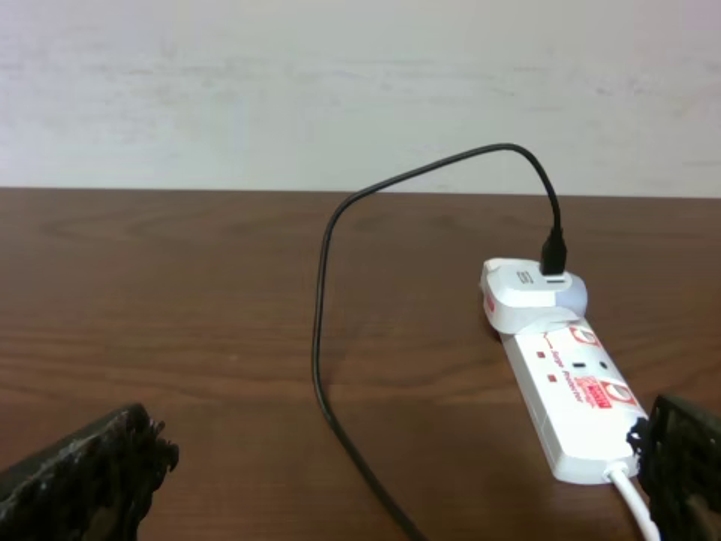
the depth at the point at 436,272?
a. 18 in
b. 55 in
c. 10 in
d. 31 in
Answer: a
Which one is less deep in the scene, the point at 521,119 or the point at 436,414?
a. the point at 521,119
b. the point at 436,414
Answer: b
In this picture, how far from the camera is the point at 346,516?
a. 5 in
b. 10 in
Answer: b
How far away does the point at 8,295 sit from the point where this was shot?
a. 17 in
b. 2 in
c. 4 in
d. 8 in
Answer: a
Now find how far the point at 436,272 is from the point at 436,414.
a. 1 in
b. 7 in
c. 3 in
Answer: b
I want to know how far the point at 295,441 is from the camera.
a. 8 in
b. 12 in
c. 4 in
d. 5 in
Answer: b
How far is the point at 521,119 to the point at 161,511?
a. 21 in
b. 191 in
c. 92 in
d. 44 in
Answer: a
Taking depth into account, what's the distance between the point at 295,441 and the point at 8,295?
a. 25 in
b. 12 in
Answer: b
